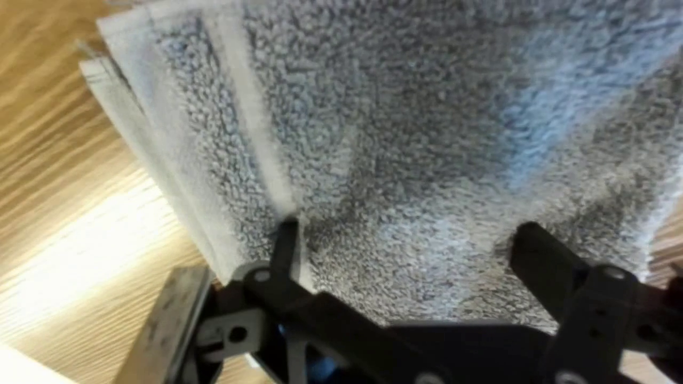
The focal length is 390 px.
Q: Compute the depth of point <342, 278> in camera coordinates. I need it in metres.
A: 0.173 m
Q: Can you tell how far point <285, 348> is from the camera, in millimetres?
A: 106 mm
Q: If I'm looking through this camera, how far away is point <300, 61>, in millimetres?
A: 123 mm
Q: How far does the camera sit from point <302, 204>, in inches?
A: 6.0 in
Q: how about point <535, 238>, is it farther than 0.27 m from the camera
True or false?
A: false
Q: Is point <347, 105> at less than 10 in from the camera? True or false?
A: true
